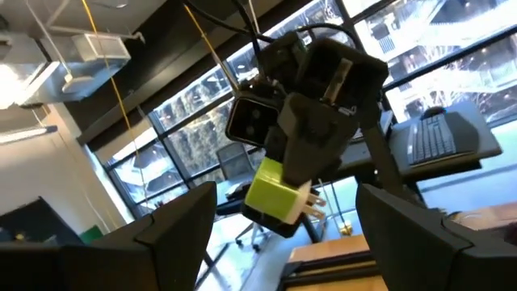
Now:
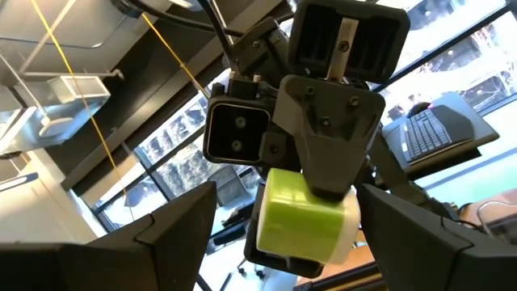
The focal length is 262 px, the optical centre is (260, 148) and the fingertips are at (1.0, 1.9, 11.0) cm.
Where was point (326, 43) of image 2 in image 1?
[329, 71]
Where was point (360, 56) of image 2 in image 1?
[350, 87]
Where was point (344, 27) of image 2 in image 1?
[341, 65]
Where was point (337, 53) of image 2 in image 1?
[333, 82]
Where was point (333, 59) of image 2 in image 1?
[329, 86]
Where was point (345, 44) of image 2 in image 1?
[340, 78]
